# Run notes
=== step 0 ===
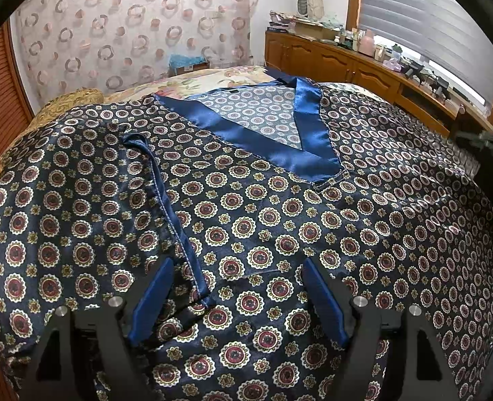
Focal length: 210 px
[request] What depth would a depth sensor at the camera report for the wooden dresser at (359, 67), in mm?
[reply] 1077 millimetres
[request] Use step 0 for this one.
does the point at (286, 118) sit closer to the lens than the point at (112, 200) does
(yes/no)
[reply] No
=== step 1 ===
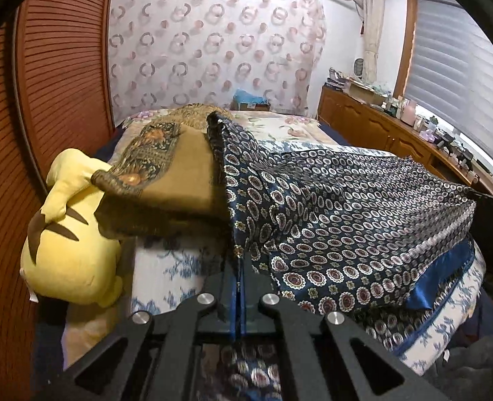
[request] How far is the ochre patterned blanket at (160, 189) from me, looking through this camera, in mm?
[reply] 189 millimetres
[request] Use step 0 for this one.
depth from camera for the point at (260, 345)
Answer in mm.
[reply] 87 millimetres
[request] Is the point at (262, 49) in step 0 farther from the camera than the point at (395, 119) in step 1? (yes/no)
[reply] Yes
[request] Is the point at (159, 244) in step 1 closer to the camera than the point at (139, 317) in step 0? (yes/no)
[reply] No
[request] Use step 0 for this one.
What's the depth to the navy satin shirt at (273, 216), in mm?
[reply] 142 millimetres
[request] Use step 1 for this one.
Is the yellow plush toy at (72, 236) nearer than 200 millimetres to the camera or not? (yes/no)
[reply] No
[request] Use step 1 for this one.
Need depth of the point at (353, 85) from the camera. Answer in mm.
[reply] 1609 millimetres
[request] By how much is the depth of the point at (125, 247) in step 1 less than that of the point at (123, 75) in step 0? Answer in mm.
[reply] 926 millimetres
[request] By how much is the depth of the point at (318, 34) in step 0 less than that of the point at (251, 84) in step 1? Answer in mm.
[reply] 680 millimetres
